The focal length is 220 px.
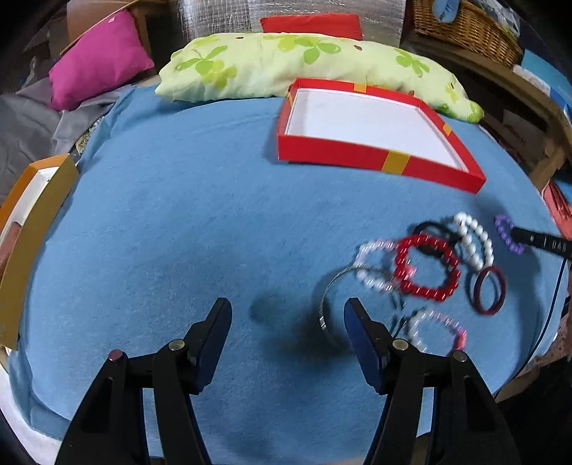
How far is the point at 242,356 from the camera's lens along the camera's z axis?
12.9 cm

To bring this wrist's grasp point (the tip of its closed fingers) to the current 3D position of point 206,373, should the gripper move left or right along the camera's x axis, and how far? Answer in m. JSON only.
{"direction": "left", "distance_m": 0.029}

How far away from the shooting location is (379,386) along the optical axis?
0.063m

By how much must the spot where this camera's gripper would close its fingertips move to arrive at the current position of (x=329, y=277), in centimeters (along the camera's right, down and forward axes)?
(3.1, -1.2, 2.4)

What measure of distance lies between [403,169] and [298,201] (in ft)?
0.407

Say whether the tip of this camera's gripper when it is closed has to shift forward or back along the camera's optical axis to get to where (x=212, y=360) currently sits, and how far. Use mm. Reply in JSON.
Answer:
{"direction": "back", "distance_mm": 54}

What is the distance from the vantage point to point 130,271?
6.30 inches

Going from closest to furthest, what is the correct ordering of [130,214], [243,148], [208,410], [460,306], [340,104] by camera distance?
[208,410]
[460,306]
[130,214]
[243,148]
[340,104]

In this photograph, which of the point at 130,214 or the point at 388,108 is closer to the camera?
the point at 130,214

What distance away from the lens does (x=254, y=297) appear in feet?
0.487

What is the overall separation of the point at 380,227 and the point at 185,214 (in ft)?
0.580

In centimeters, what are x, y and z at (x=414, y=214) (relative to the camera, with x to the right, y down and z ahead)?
(12.3, -3.0, 18.3)

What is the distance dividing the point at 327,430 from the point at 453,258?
6.44 inches

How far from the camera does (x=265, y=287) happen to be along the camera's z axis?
15.2 cm

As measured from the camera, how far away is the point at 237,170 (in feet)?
0.726

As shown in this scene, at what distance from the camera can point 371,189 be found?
0.655 ft

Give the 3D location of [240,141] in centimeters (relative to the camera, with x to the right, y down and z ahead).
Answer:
(-5.9, -13.5, 25.7)

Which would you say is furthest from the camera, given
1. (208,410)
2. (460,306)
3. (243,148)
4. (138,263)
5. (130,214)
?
(243,148)

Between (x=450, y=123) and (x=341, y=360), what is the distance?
548 mm

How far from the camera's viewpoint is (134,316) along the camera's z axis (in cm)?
14.1

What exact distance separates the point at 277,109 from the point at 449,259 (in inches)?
12.86

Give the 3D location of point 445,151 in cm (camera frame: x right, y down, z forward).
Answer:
(24.5, -14.5, 24.8)

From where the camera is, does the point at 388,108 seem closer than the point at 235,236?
No

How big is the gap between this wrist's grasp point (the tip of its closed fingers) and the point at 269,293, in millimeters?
22

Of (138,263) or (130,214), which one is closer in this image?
(138,263)

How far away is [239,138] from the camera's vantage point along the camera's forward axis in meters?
0.261

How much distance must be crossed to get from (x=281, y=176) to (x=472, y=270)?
211 millimetres
